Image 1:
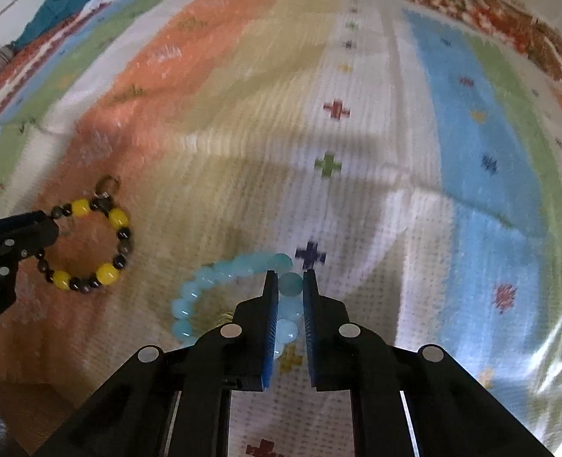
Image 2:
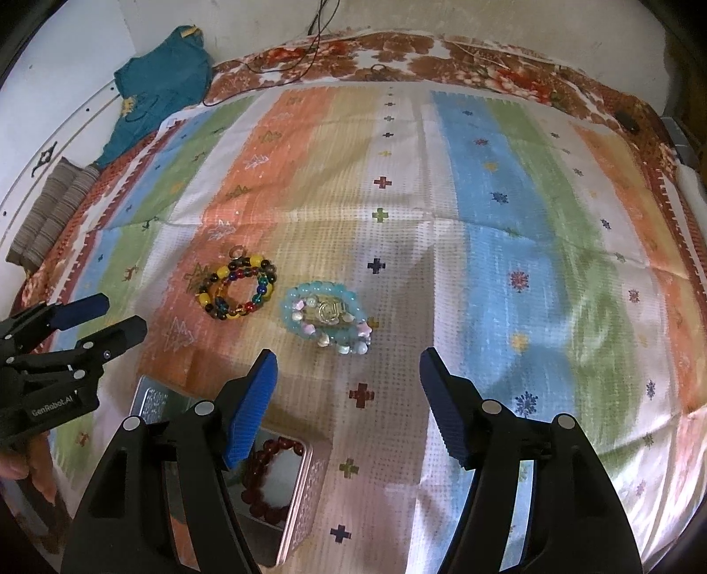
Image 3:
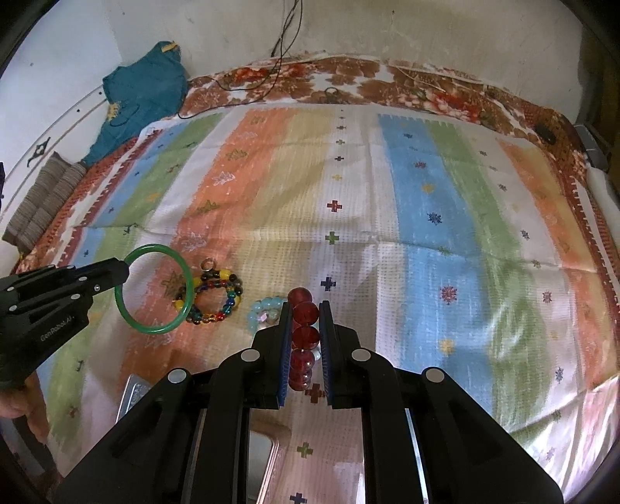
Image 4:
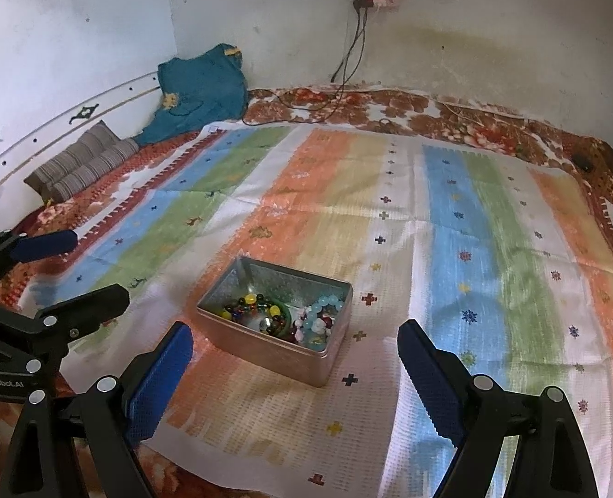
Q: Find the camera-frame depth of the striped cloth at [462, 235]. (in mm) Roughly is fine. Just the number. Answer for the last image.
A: 422
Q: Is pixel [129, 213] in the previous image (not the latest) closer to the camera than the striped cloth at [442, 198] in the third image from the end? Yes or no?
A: no
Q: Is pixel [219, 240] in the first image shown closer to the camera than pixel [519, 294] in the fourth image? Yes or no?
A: yes
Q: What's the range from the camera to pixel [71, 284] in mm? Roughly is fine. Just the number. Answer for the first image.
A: 134
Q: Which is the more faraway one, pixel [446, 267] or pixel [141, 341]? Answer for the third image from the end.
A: pixel [446, 267]
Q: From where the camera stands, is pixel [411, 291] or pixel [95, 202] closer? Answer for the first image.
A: pixel [411, 291]
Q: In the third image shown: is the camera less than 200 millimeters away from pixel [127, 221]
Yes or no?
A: no
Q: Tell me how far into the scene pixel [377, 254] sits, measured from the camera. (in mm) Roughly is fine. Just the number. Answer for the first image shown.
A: 142
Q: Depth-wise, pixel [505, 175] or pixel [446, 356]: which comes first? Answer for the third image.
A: pixel [446, 356]
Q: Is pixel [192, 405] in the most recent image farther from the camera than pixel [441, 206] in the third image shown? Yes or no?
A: no
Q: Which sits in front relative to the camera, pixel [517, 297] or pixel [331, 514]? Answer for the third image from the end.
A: pixel [331, 514]
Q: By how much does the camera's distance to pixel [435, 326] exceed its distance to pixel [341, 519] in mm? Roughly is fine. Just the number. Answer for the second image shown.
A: 67
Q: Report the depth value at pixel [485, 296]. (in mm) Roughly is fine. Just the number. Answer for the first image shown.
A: 130
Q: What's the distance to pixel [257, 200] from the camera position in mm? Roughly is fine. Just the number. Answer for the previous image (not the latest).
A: 333
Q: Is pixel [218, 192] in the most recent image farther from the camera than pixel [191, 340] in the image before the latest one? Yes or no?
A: yes
